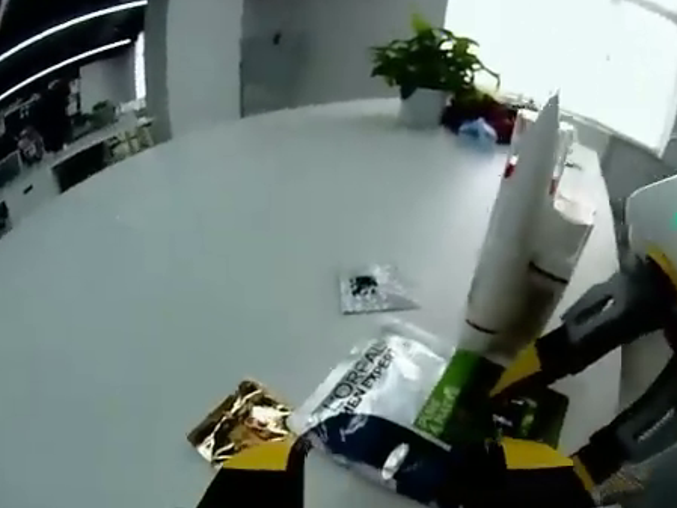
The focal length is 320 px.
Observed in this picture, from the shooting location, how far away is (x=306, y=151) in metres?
0.631

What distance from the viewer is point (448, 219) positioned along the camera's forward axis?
1.280 feet

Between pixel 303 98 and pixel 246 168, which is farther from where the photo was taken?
pixel 303 98

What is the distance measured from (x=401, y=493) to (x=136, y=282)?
1.031 feet

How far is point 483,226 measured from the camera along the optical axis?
1.241ft

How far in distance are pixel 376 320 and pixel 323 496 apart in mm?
140

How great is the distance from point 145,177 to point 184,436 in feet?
1.974

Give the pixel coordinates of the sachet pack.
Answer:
[379,403]

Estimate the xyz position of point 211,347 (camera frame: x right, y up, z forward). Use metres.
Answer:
(-0.099, -0.067, 0.224)

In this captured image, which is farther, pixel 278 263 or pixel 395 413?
pixel 278 263

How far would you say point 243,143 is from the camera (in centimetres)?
71.7

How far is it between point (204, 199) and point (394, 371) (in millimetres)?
381

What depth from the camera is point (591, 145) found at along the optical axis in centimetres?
149.5

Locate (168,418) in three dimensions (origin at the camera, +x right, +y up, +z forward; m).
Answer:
(-0.120, -0.102, 0.173)

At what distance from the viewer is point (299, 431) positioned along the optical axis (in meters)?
0.169

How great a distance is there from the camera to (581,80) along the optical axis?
1.450 meters

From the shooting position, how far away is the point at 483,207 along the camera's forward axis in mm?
429

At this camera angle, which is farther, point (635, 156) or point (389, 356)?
point (635, 156)
